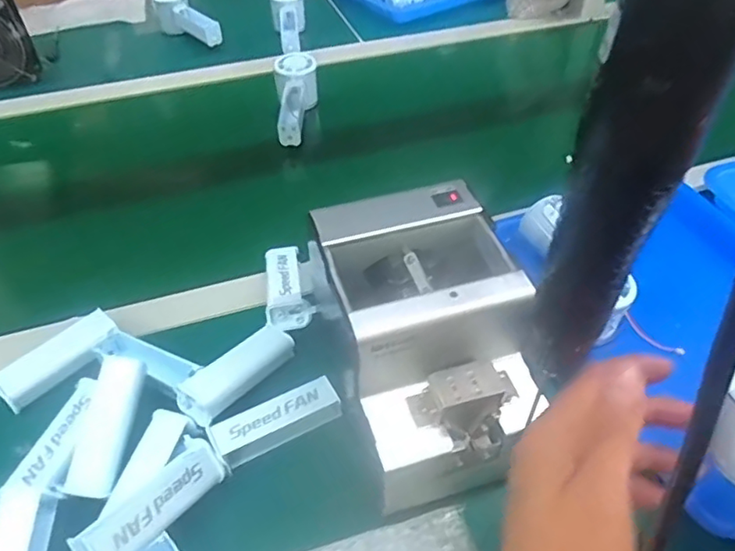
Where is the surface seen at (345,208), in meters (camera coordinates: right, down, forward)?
(-0.016, -0.049, 0.426)

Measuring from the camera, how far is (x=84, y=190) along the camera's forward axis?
113.4 centimetres

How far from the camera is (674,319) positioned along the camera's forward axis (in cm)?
62.1

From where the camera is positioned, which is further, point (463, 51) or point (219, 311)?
point (463, 51)

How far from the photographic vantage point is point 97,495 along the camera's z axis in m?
0.408

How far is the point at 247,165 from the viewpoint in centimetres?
117.9

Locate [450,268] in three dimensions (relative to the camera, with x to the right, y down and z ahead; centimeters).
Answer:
(6.3, -0.6, 44.0)

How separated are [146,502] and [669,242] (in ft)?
1.830

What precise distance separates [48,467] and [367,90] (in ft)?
2.851

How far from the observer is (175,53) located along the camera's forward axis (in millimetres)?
961

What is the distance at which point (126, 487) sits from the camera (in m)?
0.414

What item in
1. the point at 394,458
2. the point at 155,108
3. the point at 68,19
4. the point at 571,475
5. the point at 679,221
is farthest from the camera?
the point at 155,108

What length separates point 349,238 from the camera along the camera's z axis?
40.7 centimetres

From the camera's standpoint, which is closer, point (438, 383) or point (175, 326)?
point (438, 383)

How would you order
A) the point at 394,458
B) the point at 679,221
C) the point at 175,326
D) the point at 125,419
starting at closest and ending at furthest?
1. the point at 394,458
2. the point at 125,419
3. the point at 175,326
4. the point at 679,221

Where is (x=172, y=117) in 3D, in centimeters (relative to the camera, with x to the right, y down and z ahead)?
(-46.4, -37.7, 138.3)

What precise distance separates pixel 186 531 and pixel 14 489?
0.413 ft

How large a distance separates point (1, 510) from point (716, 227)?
674 millimetres

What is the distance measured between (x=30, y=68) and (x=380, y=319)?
0.755m

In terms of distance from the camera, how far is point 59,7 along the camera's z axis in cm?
101.7

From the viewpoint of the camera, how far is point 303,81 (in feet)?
2.532

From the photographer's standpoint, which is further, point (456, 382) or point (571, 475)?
point (456, 382)

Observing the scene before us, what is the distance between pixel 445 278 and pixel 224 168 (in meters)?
0.852
